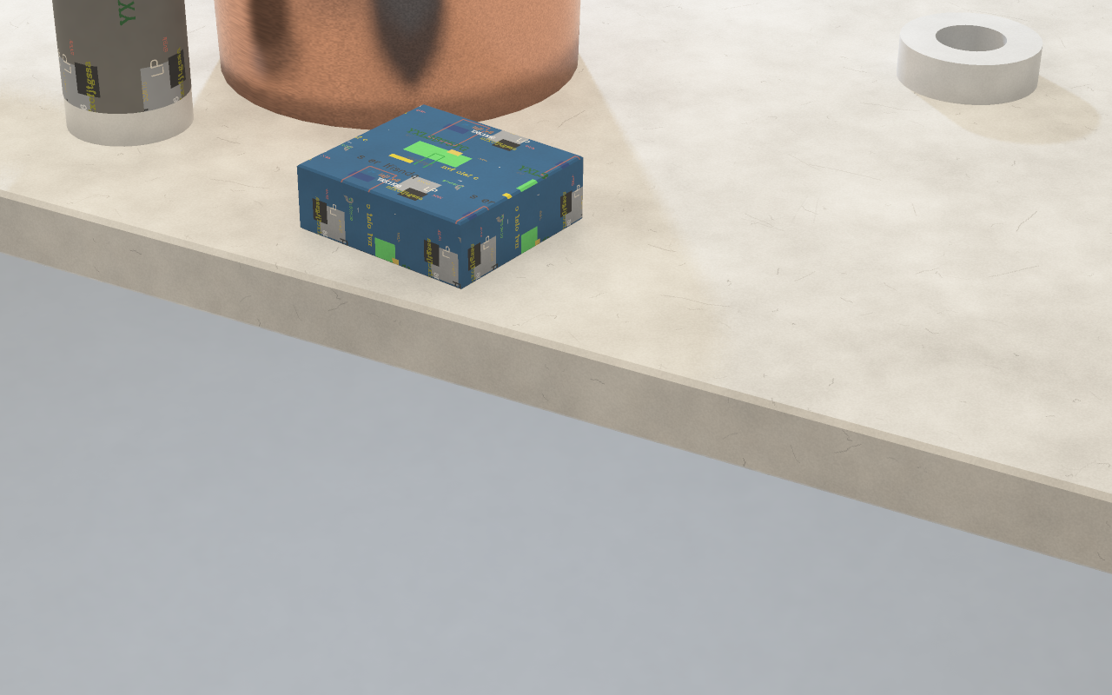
**Checking: how far is point column 1035, row 557 from the box at column 440, row 195? Reply in plain English.**
It's about 136.7 cm.

**Quick one: depth of the box at column 440, row 195? Reply in plain English.**
Somewhere near 80.3 cm.

**Depth reading at point column 387, row 235? Reply in plain English.**
About 81.0 cm from the camera.

**Please determine how far apart point column 922, row 639 and point column 387, row 235 are. Reply in plain English.**
approx 123.2 cm

**Find the distance between point column 127, row 137 and the camera. Reply in plain English.**
Depth: 90.3 cm.

**What's the z-distance of point column 960, row 60 from the camera? Reply in plain English.**
Somewhere near 94.6 cm.

**How far away does point column 922, row 639 sit from the point where this was shot? Reply in plain English.**
I'd estimate 193.6 cm.

